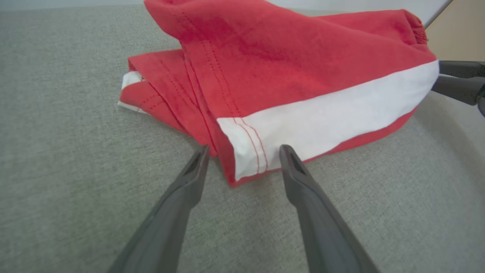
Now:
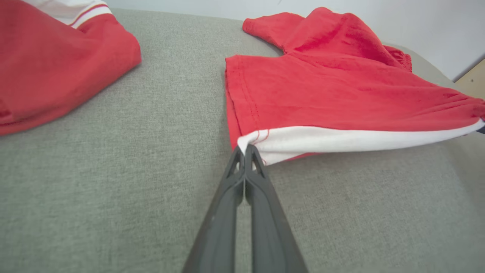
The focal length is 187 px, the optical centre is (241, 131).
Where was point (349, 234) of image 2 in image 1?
out of view
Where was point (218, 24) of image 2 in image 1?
[110, 19]
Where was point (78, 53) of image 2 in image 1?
out of view
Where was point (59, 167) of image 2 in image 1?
out of view
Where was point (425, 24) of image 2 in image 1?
out of view
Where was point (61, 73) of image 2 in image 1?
out of view
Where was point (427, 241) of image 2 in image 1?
out of view
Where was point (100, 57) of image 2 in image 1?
out of view
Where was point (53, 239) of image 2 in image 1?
out of view
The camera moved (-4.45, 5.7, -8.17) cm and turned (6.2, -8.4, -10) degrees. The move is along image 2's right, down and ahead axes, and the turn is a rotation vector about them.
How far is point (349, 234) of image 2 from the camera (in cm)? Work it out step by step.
In image 1: out of view, so can't triangulate
Estimated depth ≈ 13.6 cm
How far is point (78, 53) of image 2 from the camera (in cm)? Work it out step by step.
In image 1: out of view, so can't triangulate
Estimated depth ≈ 13.9 cm
